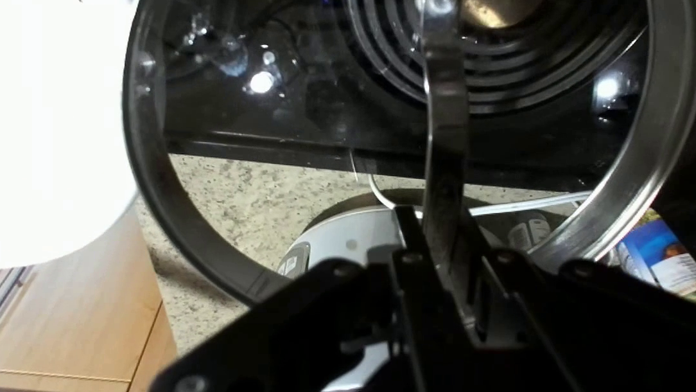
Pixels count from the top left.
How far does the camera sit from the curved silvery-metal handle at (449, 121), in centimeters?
14 centimeters.

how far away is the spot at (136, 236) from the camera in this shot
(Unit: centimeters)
129 centimeters.

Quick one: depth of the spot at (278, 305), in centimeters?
11 centimeters.

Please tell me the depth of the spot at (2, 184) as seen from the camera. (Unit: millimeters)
262 millimeters.

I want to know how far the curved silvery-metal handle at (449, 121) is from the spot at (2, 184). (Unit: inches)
10 inches.

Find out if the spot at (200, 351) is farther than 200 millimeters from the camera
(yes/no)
No.

